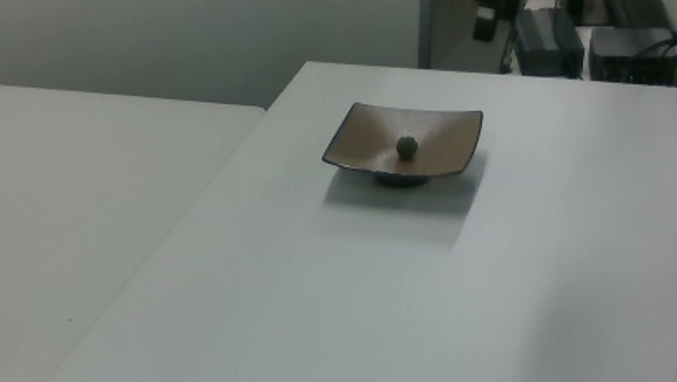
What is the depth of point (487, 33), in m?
1.07
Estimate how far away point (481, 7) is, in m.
1.06
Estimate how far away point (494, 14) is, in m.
1.06
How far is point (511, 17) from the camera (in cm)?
114.7
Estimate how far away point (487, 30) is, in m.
1.07
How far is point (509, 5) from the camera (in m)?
1.14
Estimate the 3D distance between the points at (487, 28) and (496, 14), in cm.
1.7
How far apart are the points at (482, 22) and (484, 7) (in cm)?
1.6
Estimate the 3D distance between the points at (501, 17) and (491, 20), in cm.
10.2
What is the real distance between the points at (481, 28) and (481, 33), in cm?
0.5
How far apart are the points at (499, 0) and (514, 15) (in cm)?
11.9
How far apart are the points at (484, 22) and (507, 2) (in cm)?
10.0
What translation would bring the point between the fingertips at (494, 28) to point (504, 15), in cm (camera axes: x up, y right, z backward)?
2.4, 1.9, -3.1
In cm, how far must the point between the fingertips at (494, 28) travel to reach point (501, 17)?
4.4
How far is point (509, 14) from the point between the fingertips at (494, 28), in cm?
4.4
